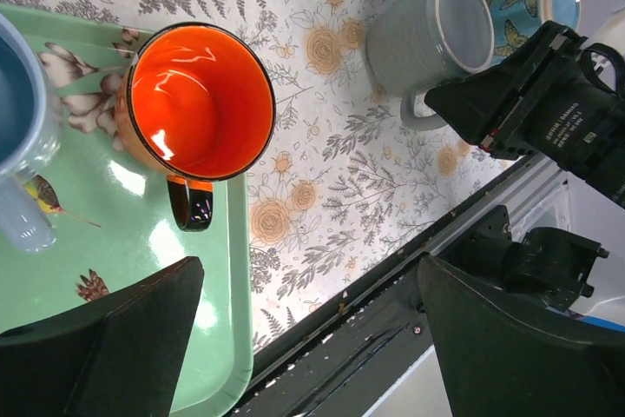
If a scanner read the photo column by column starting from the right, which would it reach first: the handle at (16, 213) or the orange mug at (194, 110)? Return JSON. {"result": "the orange mug"}
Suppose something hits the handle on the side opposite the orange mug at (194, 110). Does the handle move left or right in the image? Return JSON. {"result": "right"}
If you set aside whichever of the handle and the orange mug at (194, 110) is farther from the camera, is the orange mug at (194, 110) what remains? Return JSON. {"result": "no"}
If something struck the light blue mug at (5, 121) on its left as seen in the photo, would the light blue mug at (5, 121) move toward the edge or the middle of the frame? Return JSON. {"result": "the middle"}
